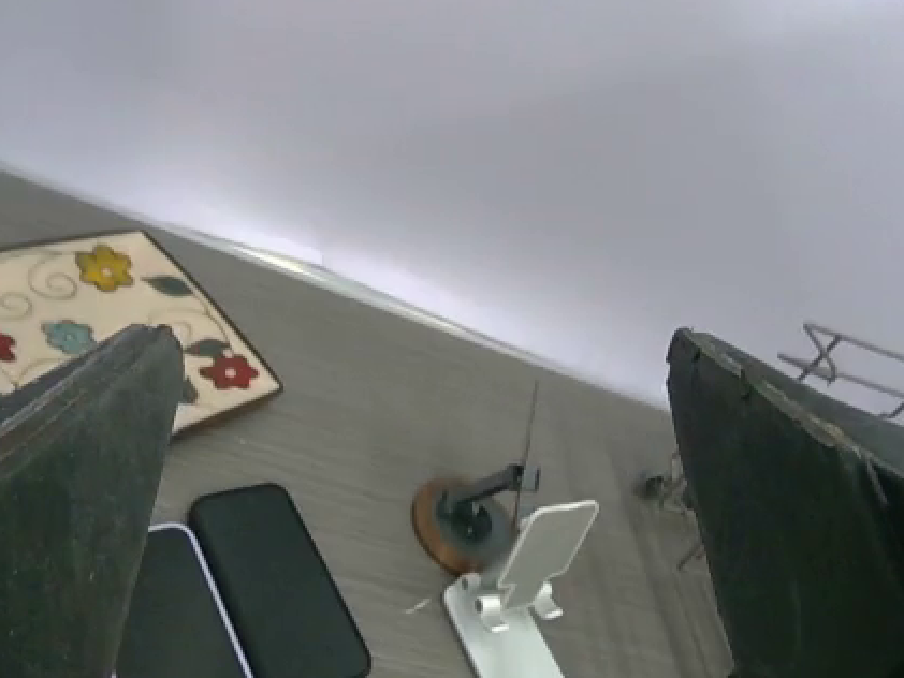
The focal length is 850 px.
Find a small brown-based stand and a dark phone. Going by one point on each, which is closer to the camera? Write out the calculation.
Small brown-based stand: at (460, 518), depth ≈ 65.3 cm
Dark phone: at (278, 593), depth ≈ 52.8 cm
Comparison: 52.8 < 65.3
Answer: dark phone
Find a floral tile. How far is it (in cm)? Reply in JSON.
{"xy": [76, 325], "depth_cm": 63.5}
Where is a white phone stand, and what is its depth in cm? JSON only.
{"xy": [520, 614], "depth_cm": 60.2}
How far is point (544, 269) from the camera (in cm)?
89.4
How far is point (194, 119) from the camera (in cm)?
78.5
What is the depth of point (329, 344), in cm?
77.1
